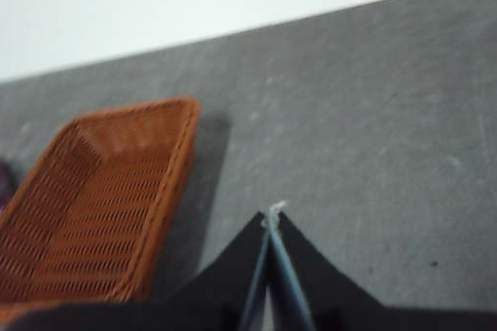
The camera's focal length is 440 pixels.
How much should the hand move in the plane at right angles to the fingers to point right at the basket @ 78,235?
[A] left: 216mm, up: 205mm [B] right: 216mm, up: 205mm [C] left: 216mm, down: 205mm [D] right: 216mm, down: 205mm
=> [C]
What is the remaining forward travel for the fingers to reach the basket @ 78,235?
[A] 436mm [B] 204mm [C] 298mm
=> [C]
